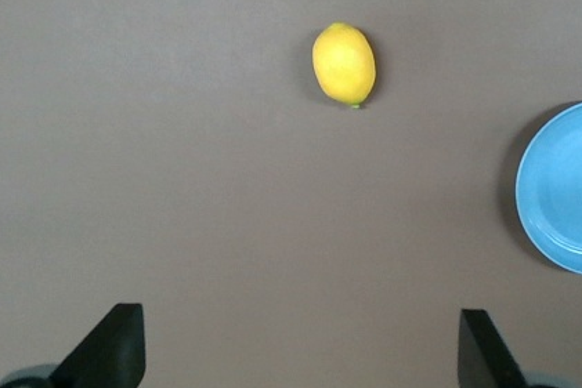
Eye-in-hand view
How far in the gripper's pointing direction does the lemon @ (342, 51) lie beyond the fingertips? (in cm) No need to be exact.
39
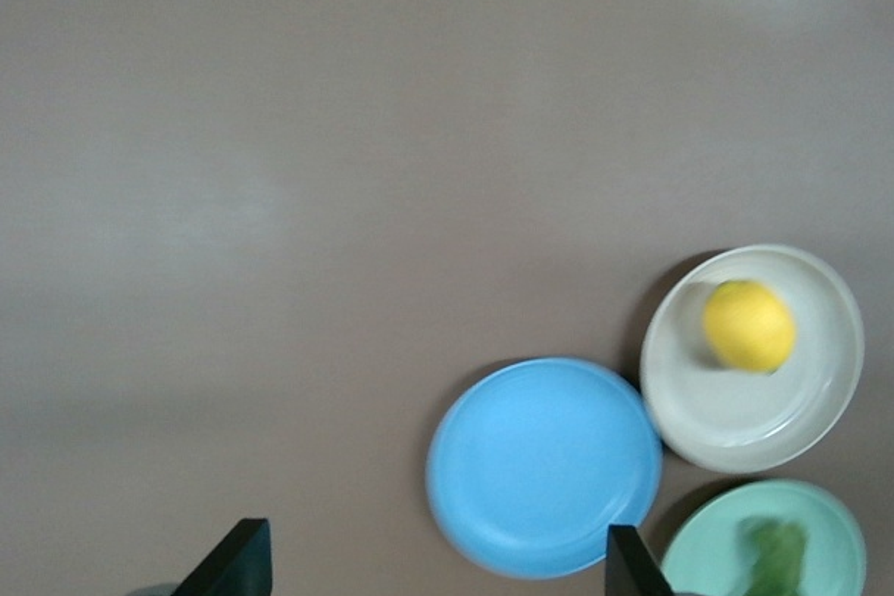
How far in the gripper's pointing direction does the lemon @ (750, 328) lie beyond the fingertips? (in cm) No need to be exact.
26
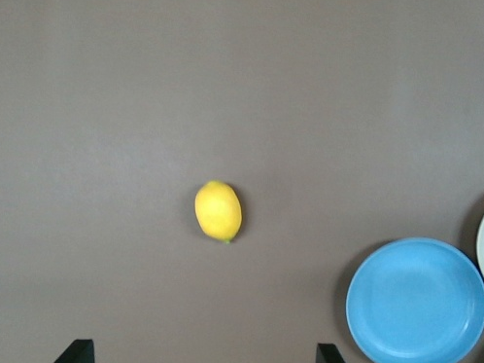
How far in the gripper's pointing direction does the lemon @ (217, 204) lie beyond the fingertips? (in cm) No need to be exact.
36
